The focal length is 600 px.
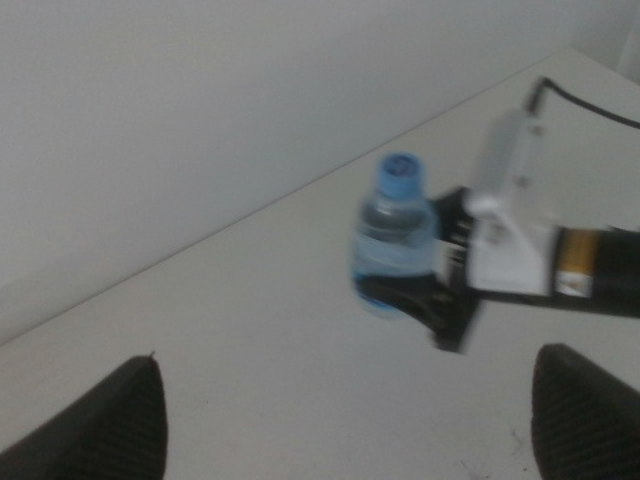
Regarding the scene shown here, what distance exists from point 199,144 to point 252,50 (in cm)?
10.7

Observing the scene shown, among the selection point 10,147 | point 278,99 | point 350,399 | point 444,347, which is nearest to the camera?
point 444,347

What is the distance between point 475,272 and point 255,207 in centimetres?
36.6

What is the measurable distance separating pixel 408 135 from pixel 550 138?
0.17 m

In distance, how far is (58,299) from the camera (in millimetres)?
629

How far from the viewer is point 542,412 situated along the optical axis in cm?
11.3

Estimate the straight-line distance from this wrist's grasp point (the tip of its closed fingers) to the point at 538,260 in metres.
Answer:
0.28

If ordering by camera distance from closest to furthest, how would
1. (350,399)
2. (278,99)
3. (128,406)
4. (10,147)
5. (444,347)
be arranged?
(128,406)
(444,347)
(10,147)
(350,399)
(278,99)

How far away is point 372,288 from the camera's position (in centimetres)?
44.6

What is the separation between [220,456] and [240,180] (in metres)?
0.29

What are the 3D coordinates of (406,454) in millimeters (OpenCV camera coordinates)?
(73, 182, 511)

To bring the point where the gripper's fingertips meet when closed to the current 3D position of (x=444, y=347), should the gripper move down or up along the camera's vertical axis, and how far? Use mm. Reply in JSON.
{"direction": "down", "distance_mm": 47}

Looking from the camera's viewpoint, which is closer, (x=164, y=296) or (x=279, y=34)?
(x=279, y=34)

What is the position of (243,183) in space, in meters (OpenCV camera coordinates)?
(-0.085, -0.063, 0.669)

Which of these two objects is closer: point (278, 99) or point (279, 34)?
point (279, 34)

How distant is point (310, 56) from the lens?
0.61m

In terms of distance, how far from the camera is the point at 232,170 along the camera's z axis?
2.121 feet

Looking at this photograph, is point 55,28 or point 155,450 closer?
point 155,450

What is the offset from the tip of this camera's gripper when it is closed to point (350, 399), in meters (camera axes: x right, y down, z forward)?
(0.021, 0.116, 0.428)

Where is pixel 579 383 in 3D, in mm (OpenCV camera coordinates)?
(42, 23, 98)

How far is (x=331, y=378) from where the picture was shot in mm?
562

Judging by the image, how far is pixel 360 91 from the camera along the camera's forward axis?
67.8 cm

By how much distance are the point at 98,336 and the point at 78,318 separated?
1.42 inches

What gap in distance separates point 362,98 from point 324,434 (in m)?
0.37

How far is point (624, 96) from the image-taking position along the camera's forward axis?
2.545 feet

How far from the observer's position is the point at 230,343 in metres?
0.60

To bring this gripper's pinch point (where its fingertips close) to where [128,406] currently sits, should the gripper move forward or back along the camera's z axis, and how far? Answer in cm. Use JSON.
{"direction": "back", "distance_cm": 2.0}
